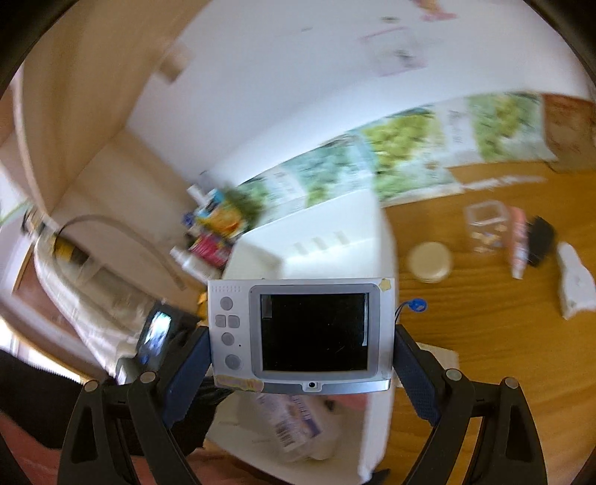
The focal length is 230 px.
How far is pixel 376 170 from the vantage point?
1.294 ft

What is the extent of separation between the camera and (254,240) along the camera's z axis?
386mm

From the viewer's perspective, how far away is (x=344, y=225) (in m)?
0.315

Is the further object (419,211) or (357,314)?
(419,211)

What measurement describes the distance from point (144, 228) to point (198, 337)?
47.4 cm

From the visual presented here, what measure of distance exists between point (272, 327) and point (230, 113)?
419 millimetres

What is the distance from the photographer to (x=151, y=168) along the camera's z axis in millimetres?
447

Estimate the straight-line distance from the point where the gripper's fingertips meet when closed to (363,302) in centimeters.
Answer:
4.7

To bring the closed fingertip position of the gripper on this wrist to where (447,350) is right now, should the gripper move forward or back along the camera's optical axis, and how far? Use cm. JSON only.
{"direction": "forward", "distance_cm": 4.4}

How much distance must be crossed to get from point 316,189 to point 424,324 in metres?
0.356

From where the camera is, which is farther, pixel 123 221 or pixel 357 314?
pixel 123 221

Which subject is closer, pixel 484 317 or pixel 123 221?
pixel 484 317

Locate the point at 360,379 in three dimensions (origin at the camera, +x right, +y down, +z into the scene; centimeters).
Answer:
(2.6, 5.0, 8.9)

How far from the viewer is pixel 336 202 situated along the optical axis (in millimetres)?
285

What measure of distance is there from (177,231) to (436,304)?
54.5cm

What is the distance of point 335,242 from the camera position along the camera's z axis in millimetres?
352

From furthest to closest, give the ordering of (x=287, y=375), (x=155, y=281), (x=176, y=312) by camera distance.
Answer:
(x=155, y=281) > (x=176, y=312) > (x=287, y=375)

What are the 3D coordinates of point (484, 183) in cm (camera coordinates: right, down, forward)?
(27.4, -12.0, 24.8)

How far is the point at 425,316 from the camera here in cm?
22.5

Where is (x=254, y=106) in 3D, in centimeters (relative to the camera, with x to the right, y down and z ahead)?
(-8.3, -27.7, 33.3)

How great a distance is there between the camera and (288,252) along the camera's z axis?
1.307ft

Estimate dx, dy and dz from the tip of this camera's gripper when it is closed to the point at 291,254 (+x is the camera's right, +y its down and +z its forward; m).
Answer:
(-0.020, -0.052, 0.274)

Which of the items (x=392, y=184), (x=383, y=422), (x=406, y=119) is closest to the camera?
(x=383, y=422)

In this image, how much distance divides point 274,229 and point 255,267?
81mm

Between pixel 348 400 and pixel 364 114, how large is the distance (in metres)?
0.404

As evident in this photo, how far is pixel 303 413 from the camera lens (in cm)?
18.1

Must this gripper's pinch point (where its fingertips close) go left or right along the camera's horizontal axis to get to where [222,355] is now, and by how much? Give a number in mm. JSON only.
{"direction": "left", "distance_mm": 38}
